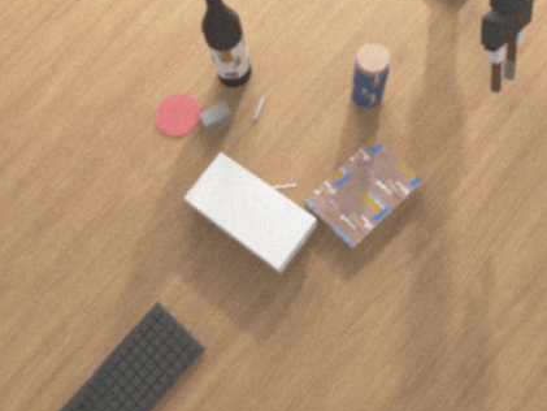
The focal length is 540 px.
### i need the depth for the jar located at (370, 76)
The depth is 99.8 cm.

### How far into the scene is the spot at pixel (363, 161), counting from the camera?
Its depth is about 106.5 cm.

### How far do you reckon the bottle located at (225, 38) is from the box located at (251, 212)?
About 33.2 cm apart.

